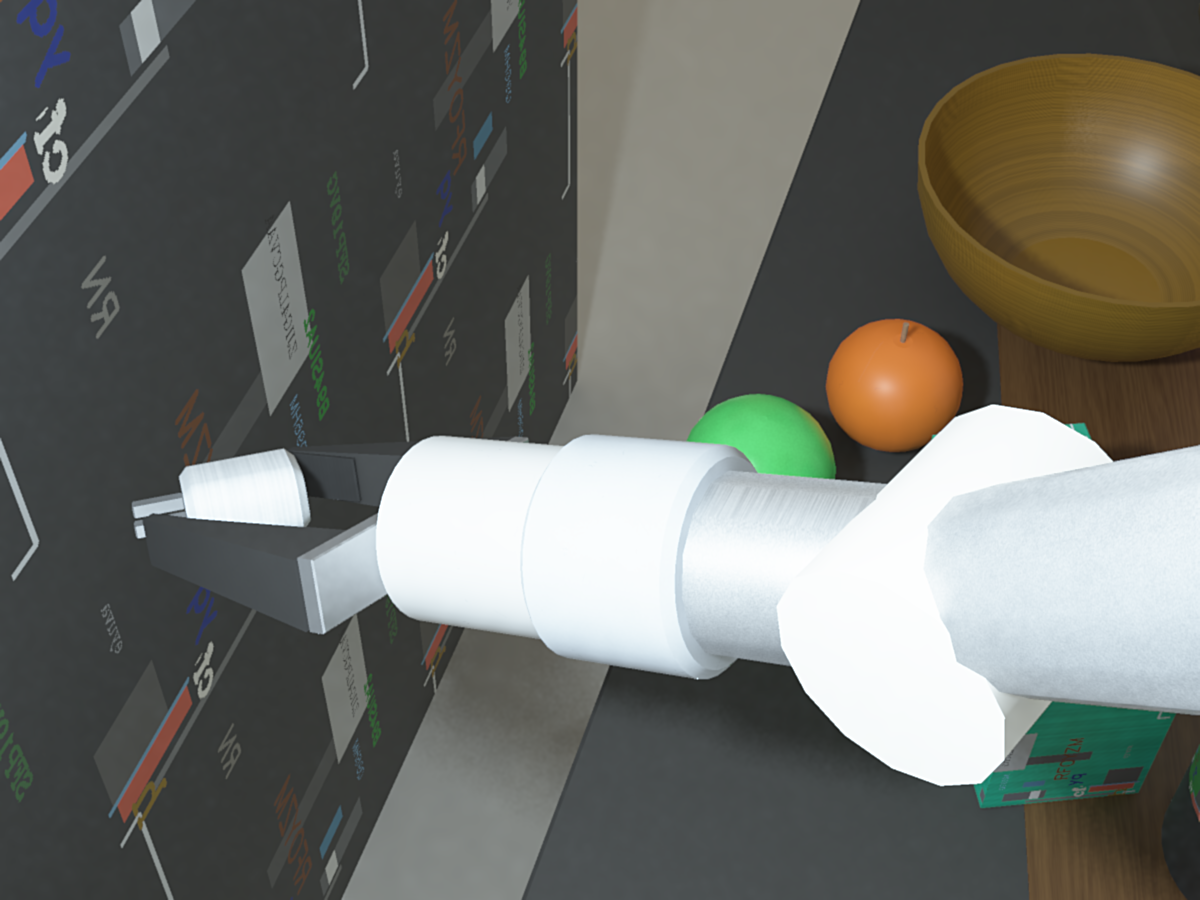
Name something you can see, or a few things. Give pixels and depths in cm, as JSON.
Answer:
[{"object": "bowl", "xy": [1072, 202], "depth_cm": 87.9}]

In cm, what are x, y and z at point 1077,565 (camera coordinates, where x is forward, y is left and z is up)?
(32.5, -9.2, -2.2)

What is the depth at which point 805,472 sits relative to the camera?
27.37 inches

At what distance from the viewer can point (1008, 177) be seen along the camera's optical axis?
2.864 feet

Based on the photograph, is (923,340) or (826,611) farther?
(923,340)

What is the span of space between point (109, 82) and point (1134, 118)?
1.663ft

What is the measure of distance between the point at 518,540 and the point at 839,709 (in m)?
0.102

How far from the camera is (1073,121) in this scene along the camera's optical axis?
87.2 cm

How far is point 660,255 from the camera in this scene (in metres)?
1.807

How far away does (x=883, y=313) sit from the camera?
839 millimetres

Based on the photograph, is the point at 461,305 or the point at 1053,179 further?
the point at 461,305

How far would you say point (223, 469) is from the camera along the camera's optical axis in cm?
57.0

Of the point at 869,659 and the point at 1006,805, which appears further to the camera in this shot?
the point at 1006,805

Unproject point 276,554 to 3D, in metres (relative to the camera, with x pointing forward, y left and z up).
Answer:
(0.487, 0.094, -0.030)

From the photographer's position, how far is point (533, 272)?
1.420 metres

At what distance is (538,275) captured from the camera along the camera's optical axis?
1438mm

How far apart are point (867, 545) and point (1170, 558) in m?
0.124

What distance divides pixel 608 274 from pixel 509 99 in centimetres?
55.6
